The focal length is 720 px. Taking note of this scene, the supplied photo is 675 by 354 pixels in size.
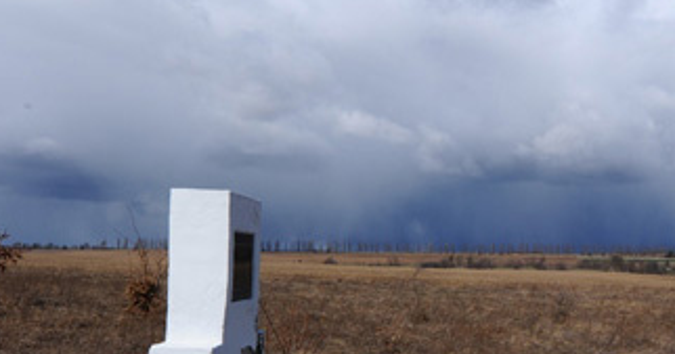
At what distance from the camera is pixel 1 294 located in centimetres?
2494

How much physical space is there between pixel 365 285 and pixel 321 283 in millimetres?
3386

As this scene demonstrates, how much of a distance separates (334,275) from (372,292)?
19.4 m

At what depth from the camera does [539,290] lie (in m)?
36.5

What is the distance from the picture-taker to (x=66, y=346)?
50.4 ft

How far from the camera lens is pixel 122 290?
1204 inches

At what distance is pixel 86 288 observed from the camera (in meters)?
30.9

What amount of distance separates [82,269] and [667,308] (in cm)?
3550

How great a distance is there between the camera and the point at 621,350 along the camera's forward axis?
15251 millimetres

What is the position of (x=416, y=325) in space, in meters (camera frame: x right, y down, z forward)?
(2.21, 4.09, 19.52)

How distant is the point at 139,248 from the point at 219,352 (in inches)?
587

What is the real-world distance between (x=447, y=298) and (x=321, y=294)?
5437 millimetres

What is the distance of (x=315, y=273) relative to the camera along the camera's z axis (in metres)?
55.8

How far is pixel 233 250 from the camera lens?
6.29 meters

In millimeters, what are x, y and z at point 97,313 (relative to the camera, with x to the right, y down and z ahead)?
(-6305, 3871, 21752)

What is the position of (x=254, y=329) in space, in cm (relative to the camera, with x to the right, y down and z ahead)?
(-71, 145, 702)

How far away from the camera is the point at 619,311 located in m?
23.6

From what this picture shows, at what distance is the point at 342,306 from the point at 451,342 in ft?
32.0
